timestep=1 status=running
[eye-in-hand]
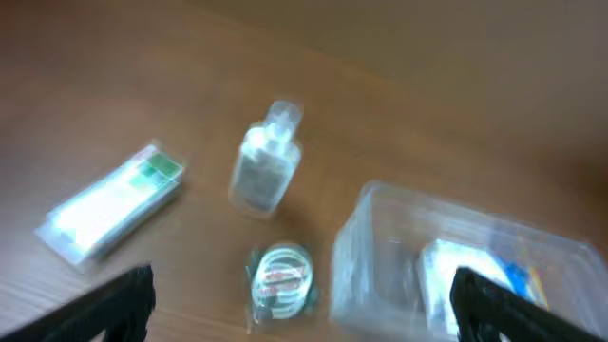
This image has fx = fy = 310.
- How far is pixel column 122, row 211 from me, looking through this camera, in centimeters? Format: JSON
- {"value_cm": 30}
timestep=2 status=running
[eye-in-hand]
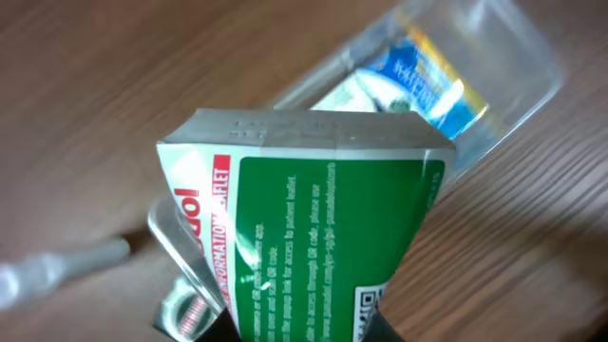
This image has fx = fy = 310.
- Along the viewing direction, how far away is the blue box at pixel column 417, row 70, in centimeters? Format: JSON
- {"value_cm": 30}
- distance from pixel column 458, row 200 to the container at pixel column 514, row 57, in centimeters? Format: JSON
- {"value_cm": 17}
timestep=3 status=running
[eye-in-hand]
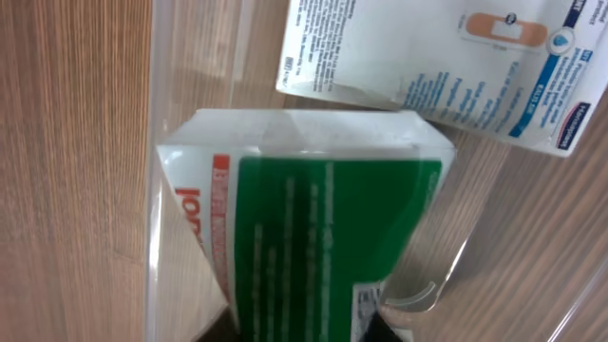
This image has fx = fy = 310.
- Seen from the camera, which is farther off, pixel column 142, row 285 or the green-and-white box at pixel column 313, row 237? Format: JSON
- {"value": "pixel column 142, row 285"}
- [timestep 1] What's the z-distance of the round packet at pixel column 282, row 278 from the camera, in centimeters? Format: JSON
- {"value_cm": 31}
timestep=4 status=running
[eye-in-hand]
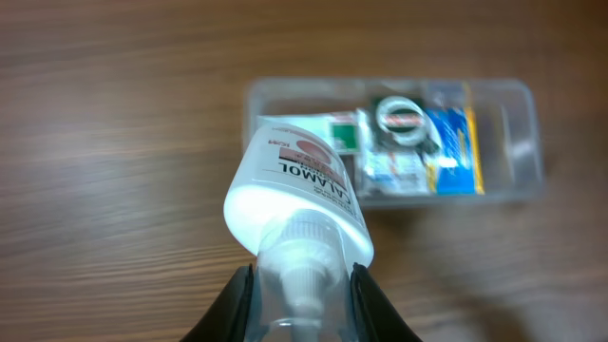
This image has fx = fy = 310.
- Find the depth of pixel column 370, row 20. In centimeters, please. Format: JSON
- {"value_cm": 44}
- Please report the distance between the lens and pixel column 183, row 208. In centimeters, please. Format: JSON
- {"value_cm": 38}
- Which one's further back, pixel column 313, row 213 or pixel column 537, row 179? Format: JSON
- {"value": "pixel column 537, row 179"}
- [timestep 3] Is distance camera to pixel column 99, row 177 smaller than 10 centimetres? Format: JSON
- {"value": false}
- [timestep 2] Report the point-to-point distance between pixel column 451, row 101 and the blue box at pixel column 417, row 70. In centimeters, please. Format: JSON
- {"value_cm": 4}
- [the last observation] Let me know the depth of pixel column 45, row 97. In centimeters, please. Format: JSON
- {"value_cm": 37}
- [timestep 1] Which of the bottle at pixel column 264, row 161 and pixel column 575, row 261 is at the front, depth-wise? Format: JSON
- {"value": "bottle at pixel column 264, row 161"}
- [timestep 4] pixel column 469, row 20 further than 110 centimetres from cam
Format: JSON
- {"value": false}
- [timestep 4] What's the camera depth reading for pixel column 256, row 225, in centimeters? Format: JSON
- {"value_cm": 12}
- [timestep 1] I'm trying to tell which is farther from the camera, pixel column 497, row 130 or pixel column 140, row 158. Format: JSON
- {"value": "pixel column 497, row 130"}
